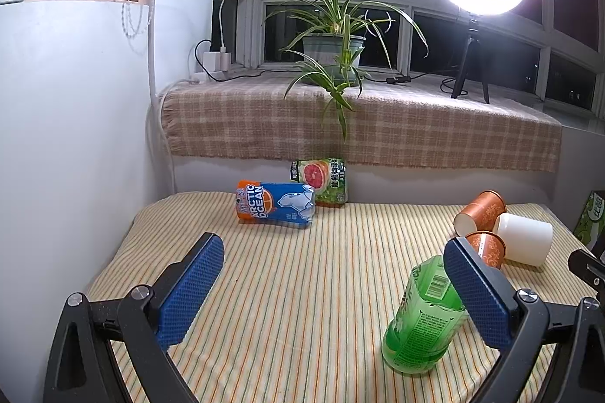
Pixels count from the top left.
<question>If the white cup at pixel (526, 239) is towed to the right on screen, is it being pulled toward the blue bottle at pixel (276, 206)?</question>
<answer>no</answer>
<question>In a mirrored, selfie-style preview of this shot, which way from the blue bottle at pixel (276, 206) is the white cup at pixel (526, 239): right or left?</question>
<answer>left</answer>
